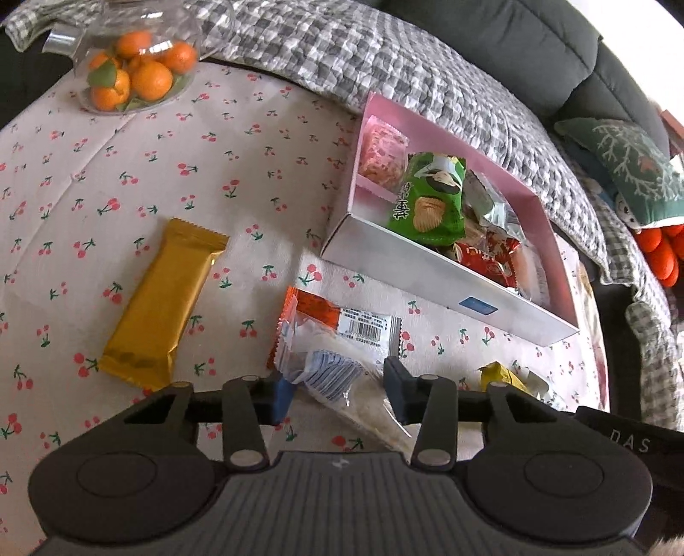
Tell me how far it is between the point at (x=128, y=308) and the point at (x=107, y=297). In inches, please. ~0.9 inches
Tell me if the point at (x=550, y=303) is beyond 4 inches from the camera. Write 1 for yes and 0 for no. 1
Need depth of the point at (x=201, y=332) from the camera. In inches, please. ~6.4 inches
Now find how far the point at (x=484, y=73) is from the point at (x=305, y=123). In inches, please. ~24.4 inches
